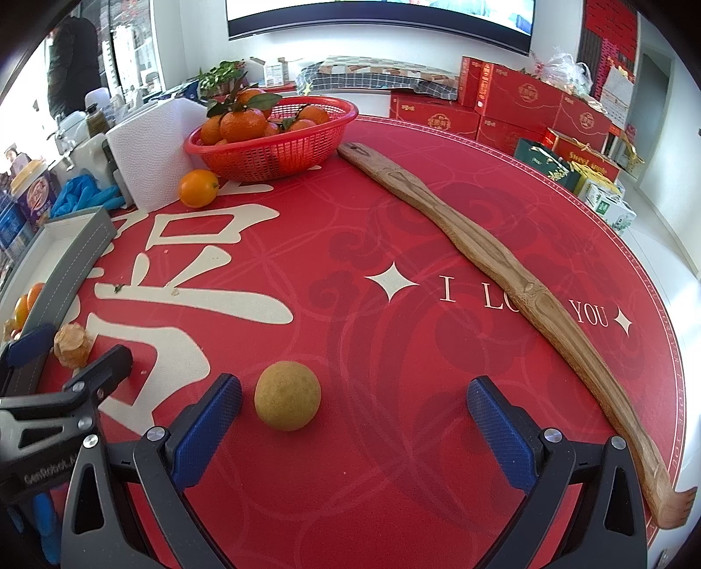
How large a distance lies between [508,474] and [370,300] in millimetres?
105

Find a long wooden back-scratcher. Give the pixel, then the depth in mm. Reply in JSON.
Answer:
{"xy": [504, 280], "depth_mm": 142}

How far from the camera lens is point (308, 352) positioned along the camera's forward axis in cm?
12.4

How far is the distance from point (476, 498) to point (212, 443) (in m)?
0.107

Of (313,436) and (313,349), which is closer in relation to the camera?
(313,436)

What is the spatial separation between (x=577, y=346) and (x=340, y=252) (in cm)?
15.5

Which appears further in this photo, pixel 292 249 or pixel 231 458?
pixel 292 249

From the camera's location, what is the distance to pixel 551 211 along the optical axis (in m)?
0.208

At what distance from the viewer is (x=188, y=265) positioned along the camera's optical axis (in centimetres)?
15.9

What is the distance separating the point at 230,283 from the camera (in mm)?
150

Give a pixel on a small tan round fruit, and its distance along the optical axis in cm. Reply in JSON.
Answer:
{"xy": [287, 402], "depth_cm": 9.0}

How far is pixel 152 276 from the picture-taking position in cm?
15.4

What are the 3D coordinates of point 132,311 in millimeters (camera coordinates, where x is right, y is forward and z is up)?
(-146, 136, -8)

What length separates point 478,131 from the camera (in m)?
1.008

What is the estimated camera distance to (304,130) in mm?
168

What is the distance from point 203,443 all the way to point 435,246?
0.539ft

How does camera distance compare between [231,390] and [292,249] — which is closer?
[231,390]

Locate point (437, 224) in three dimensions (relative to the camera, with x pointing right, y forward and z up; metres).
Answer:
(0.059, 0.178, 0.052)

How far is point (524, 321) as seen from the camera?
13.4 centimetres
